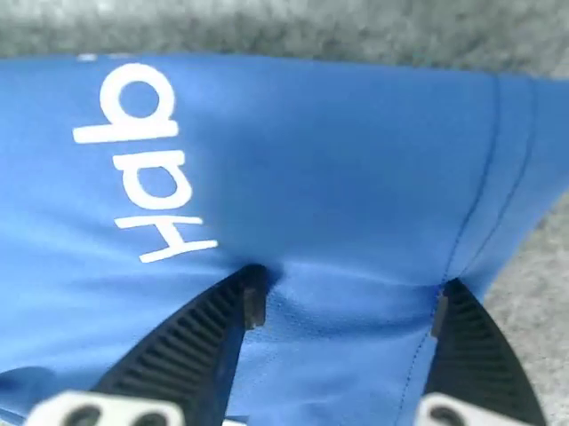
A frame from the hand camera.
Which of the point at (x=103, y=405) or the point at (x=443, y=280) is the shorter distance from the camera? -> point at (x=103, y=405)
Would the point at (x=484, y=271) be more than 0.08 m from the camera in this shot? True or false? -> True
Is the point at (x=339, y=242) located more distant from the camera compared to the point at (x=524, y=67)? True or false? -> True
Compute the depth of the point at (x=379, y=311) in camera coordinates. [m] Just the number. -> 0.129
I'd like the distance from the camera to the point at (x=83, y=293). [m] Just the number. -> 0.127
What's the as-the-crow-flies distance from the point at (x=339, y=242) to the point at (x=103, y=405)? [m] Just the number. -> 0.069
